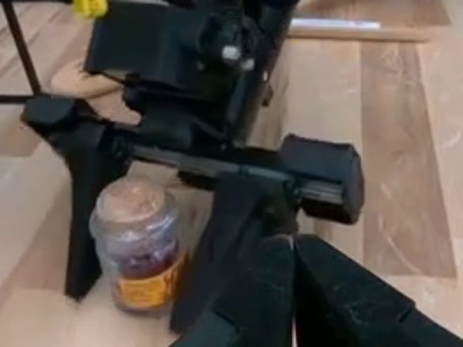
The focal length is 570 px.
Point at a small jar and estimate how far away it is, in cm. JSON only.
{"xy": [136, 229], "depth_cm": 25.2}
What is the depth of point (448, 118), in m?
0.377
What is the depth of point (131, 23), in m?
0.249
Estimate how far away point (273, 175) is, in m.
0.256
